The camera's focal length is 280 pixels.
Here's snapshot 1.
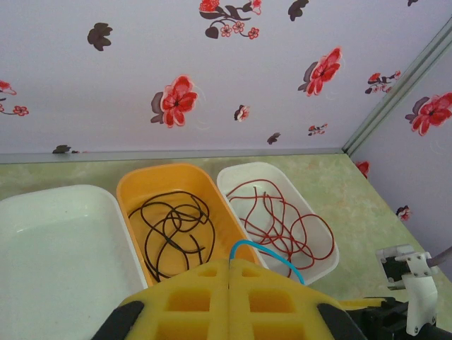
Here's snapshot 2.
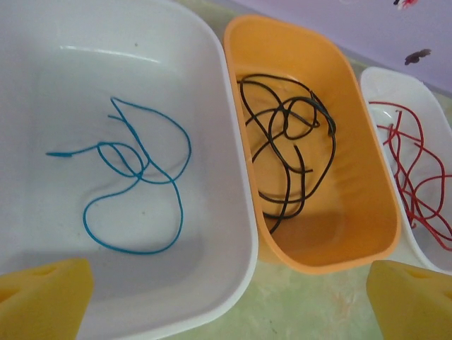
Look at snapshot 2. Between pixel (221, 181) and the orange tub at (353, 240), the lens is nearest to pixel (221, 181).
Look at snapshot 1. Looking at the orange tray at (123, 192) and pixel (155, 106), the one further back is pixel (155, 106).
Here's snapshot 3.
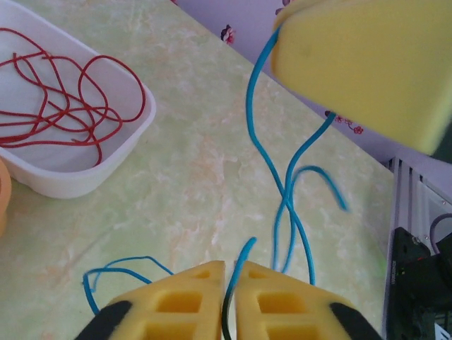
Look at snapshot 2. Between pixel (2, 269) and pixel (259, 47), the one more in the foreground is pixel (2, 269).
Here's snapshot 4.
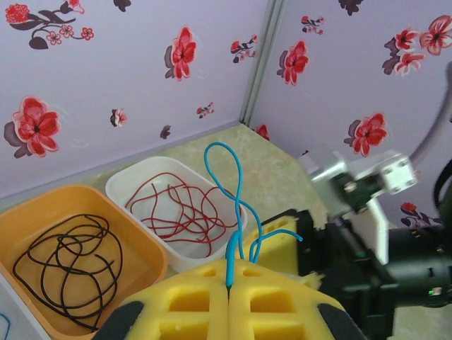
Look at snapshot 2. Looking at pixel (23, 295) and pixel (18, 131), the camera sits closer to pixel (23, 295).
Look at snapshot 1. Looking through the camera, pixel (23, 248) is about 14.8 inches away.
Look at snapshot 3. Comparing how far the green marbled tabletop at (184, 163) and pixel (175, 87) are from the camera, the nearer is the green marbled tabletop at (184, 163).
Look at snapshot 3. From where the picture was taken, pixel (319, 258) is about 14.9 inches away.
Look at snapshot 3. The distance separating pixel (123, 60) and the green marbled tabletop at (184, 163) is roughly 8.0 inches.
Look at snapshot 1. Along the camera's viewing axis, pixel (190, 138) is 24.7 inches out.
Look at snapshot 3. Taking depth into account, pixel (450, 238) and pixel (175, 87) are 17.3 inches apart.
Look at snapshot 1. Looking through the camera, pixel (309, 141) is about 31.6 inches away.
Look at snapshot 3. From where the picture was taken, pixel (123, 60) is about 17.1 inches away.
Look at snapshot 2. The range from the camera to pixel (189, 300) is 7.4 inches.
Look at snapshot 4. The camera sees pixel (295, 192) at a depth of 26.6 inches.
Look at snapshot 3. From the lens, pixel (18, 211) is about 10.2 inches away.
